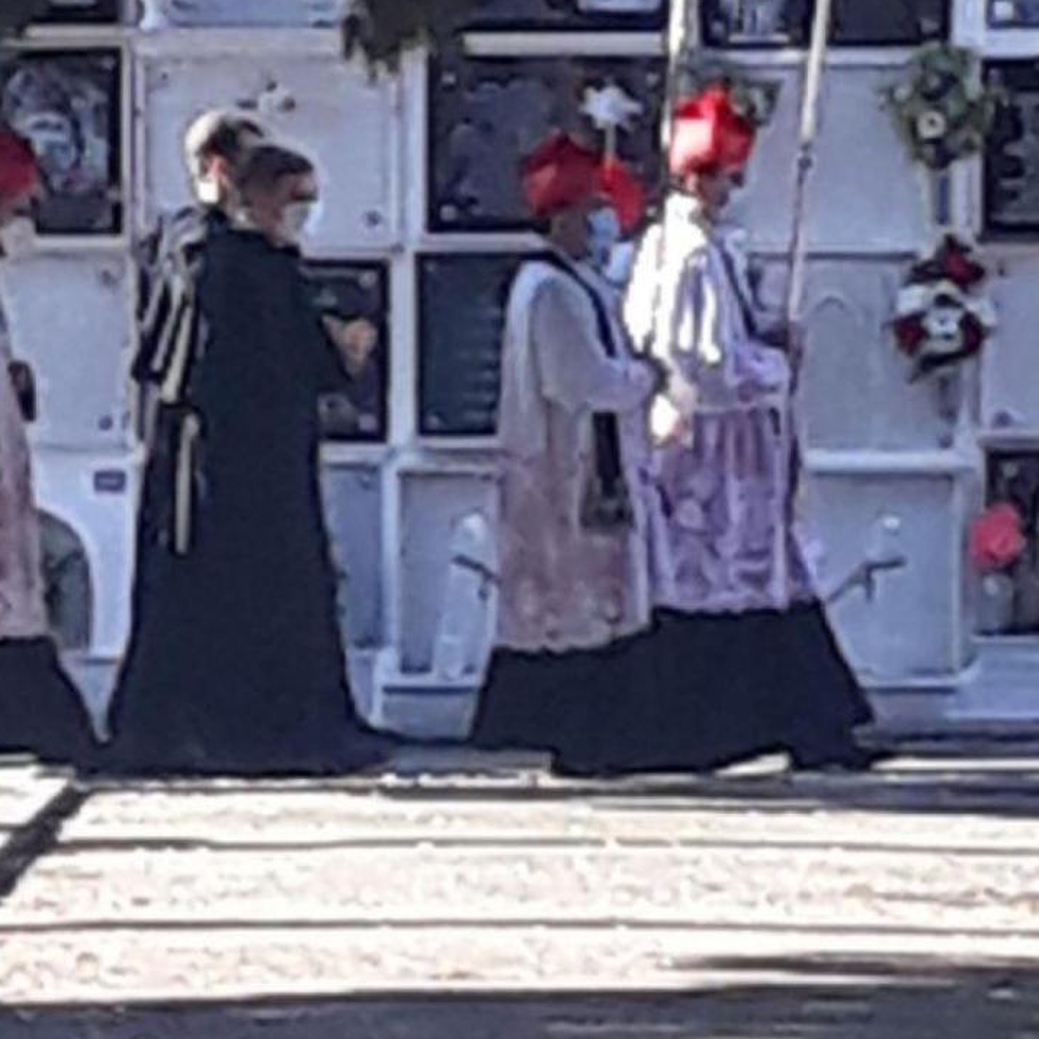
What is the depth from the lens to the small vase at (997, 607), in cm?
2226.6
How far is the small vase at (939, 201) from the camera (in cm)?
2190.6
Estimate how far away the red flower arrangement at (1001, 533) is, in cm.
2196.9
